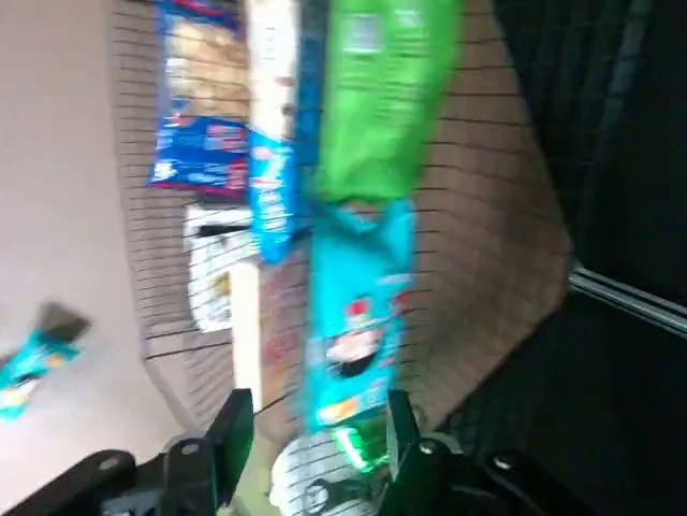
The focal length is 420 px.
(1) What horizontal-and-vertical displacement aligns the gripper with the bright green crinkly packet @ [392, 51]? Answer in a sentence.
Solution: To face the bright green crinkly packet head-on, the hand should translate 2.7 cm to the right and 13.6 cm up.
(2) what's the forward distance to the bright green crinkly packet from the fingertips along the tool axis
Answer in a sentence.
Solution: Along the tool axis, the bright green crinkly packet sits beyond the tool tip by 2.5 cm.
